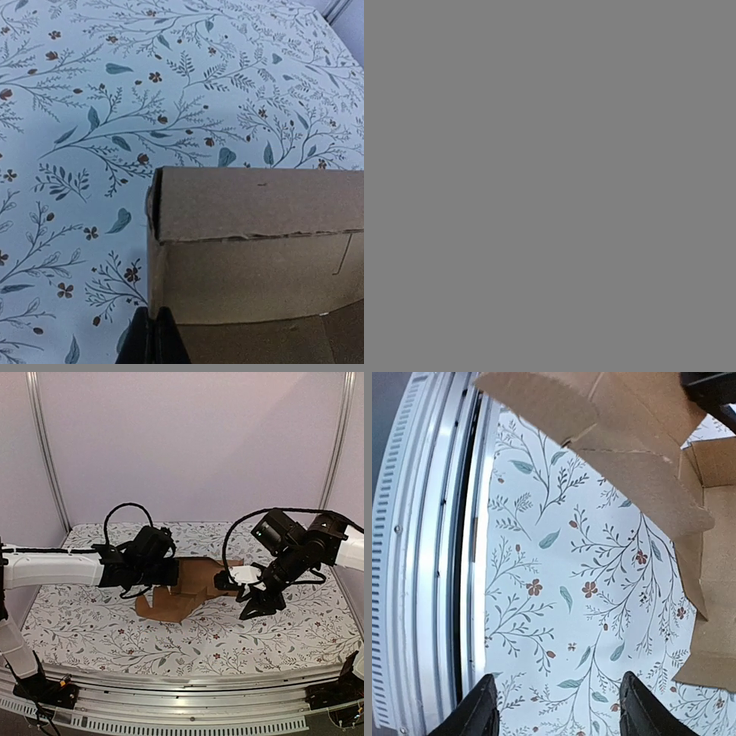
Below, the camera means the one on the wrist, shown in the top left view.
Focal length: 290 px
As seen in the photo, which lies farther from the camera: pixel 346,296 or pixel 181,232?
Pixel 346,296
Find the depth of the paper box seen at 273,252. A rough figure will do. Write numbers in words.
Fourteen centimetres
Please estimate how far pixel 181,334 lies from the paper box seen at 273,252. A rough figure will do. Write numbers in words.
Seven centimetres
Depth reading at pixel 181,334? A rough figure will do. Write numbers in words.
Fifteen centimetres
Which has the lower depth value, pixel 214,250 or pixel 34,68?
Pixel 214,250
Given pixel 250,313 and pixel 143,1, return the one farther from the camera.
Pixel 143,1
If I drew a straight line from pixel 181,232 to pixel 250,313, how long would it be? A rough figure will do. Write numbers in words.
Eleven centimetres
